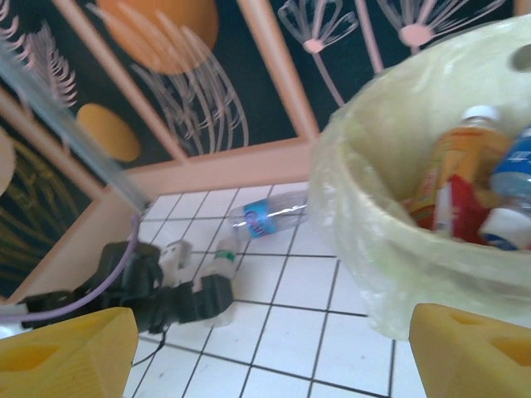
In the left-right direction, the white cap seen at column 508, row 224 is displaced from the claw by 0.162m to the right.
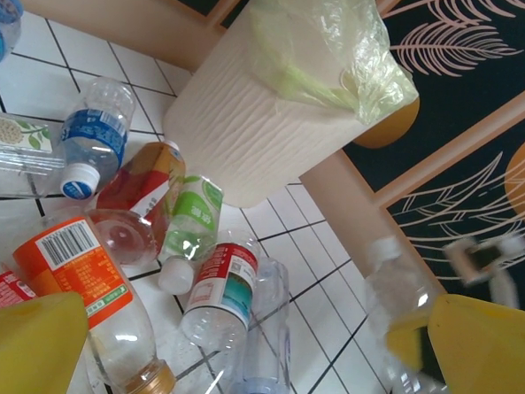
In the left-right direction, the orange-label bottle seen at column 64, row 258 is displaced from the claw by 0.133m to the left.
